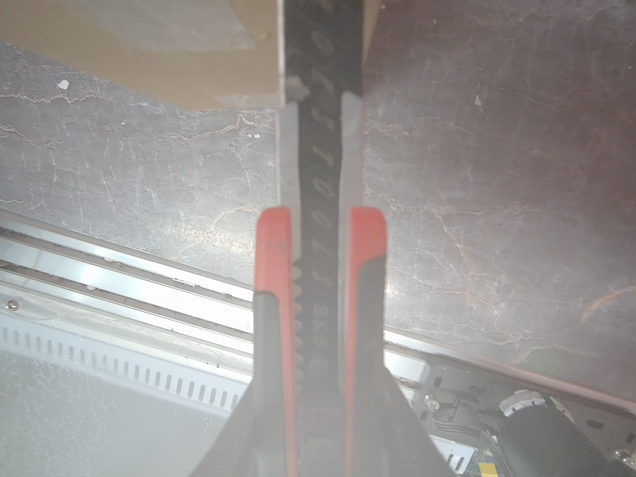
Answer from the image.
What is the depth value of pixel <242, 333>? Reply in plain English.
It's 25.7 cm away.

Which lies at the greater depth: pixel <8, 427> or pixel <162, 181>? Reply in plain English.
Pixel <8, 427>, I'd say.

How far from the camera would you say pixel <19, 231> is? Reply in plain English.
The depth is 24.1 cm.

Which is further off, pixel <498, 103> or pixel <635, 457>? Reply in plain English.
Probably pixel <635, 457>.

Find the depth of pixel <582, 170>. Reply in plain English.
That's 20.7 cm.

